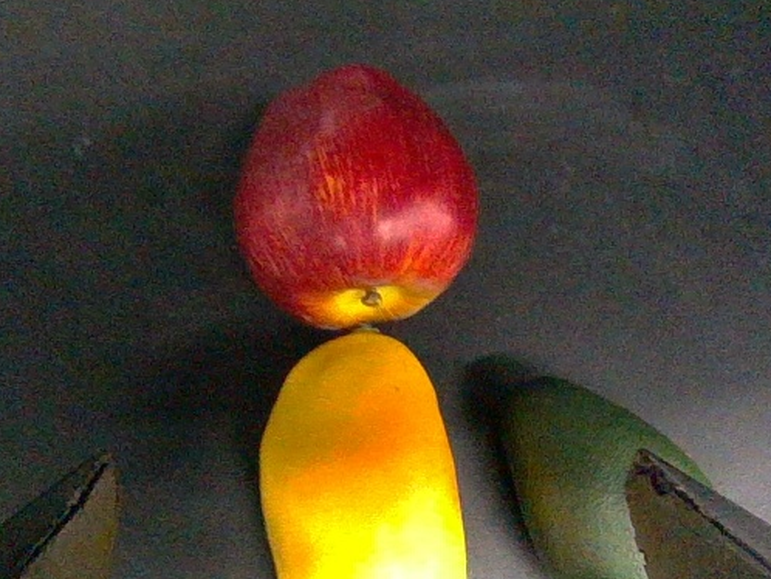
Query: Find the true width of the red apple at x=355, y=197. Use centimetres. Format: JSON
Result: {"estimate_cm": 7.3}
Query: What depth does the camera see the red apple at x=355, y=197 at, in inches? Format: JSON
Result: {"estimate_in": 6.7}
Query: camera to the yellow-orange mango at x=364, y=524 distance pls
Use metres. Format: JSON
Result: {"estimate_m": 0.165}
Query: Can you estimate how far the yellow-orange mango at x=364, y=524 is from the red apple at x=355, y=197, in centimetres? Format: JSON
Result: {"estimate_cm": 8.8}
